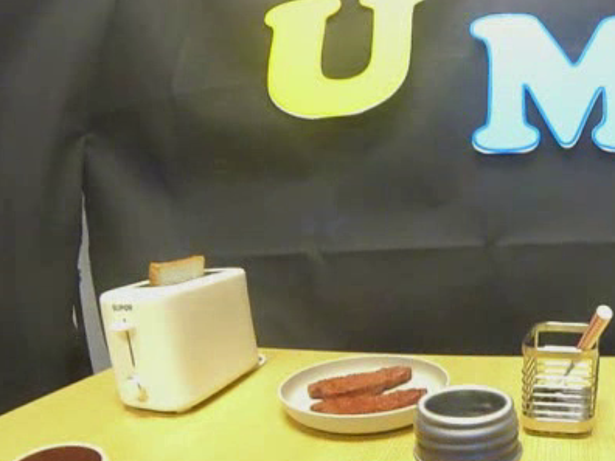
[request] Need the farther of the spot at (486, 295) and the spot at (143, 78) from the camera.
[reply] spot at (143, 78)
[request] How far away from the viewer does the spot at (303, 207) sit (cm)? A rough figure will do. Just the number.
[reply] 95
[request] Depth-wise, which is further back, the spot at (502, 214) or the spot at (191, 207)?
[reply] spot at (191, 207)
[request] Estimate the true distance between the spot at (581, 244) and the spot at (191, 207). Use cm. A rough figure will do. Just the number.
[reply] 78
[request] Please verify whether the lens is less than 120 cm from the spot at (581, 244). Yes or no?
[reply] Yes.
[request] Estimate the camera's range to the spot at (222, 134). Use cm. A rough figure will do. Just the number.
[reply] 106
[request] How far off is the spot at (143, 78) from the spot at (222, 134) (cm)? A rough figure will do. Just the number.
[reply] 36
